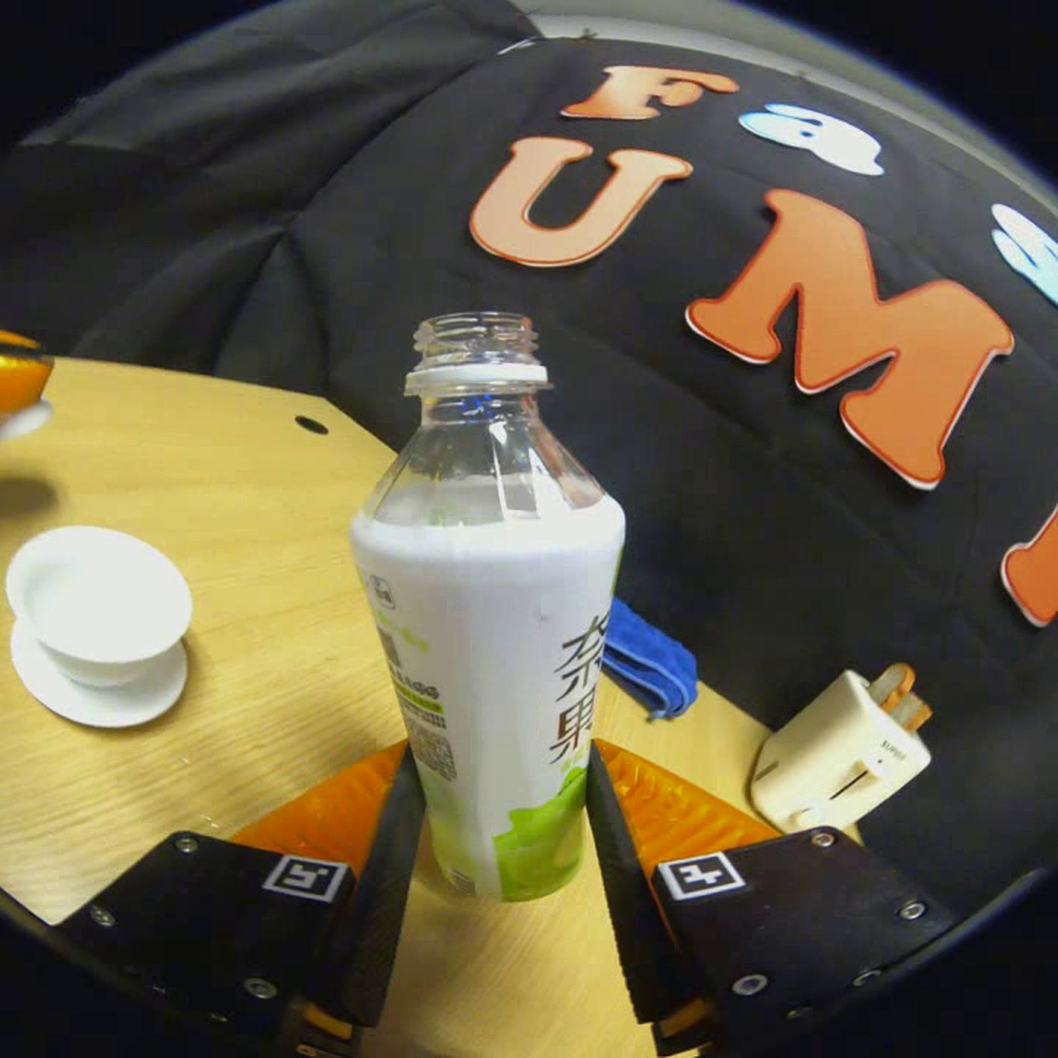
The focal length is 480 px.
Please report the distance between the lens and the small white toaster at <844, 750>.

29.2 centimeters

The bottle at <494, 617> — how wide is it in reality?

4.7 centimeters

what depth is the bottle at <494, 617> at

8.1 centimeters

